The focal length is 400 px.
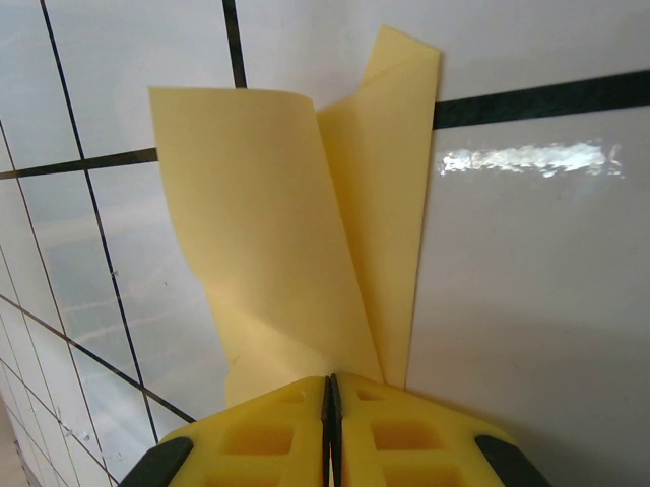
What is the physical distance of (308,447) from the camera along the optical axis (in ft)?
0.198

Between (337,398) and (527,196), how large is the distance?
4.9 centimetres

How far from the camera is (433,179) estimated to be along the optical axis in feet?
0.213

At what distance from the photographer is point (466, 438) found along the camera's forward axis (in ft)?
0.202

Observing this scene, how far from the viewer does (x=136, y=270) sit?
14.9 centimetres

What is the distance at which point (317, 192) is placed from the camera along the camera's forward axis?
7.5 cm

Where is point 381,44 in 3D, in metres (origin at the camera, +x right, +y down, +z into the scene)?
(0.009, -0.033, 0.064)

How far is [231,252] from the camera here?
0.083 m

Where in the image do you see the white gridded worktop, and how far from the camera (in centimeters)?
[528,283], 6.0 centimeters

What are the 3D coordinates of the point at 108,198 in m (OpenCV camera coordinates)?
(-0.080, -0.018, 0.148)

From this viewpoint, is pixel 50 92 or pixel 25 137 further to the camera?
pixel 25 137

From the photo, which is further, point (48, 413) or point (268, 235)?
point (48, 413)

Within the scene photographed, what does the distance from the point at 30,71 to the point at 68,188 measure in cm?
4.8

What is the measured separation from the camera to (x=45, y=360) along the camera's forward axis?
0.302m

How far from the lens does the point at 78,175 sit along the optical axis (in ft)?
0.526

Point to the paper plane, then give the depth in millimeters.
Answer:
(295, 232), 78 millimeters

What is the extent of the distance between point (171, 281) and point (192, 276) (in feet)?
0.050

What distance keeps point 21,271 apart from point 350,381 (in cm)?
28.7

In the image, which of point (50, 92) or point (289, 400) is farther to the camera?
point (50, 92)
